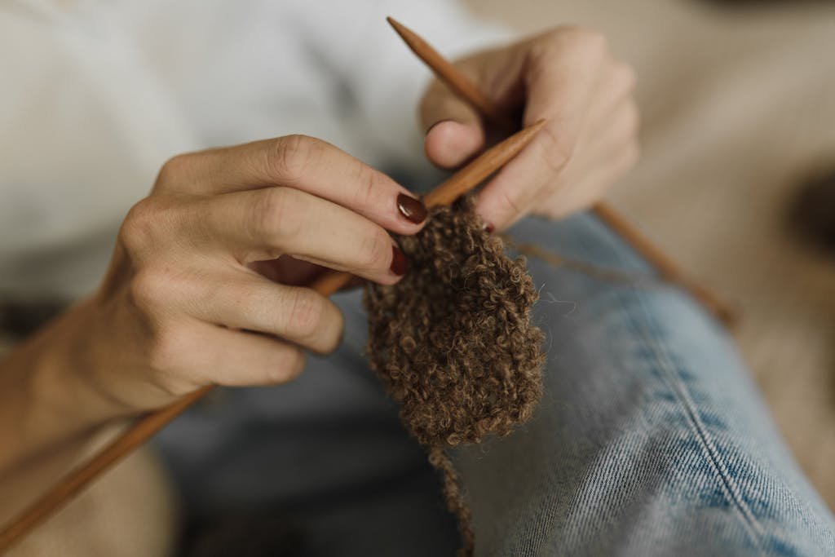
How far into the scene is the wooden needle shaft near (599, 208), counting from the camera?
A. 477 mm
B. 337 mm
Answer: B
